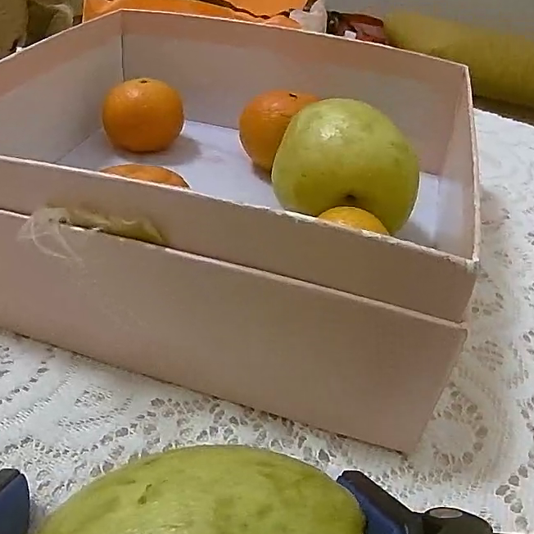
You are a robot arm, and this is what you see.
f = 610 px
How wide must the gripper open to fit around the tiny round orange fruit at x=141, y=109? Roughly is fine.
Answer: 4 centimeters
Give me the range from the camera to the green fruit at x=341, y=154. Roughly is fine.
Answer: 21 centimeters
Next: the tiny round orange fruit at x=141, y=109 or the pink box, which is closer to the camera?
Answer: The pink box
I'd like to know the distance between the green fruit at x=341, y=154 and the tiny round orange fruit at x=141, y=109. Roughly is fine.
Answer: 12 centimeters
